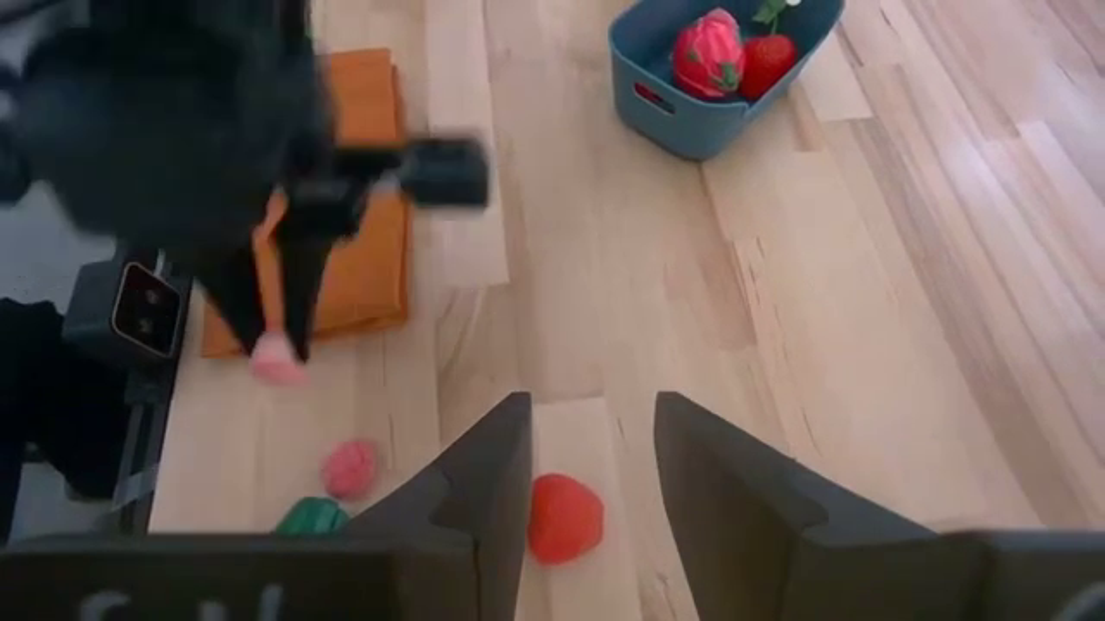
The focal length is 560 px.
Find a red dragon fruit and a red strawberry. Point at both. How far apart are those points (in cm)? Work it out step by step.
Red dragon fruit: at (708, 59), depth ~ 36.1 cm
Red strawberry: at (769, 50), depth ~ 38.0 cm
Gap in the image plane ~ 4.9 cm
Depth gap = 38.0 - 36.1 = 1.9 cm
Distance = sqrt(gap in the image plane**2 + depth gap**2) = sqrt(4.9**2 + 1.9**2) = 5.3 cm
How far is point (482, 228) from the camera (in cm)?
36.3
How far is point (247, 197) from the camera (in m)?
0.15
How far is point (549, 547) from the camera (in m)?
0.26
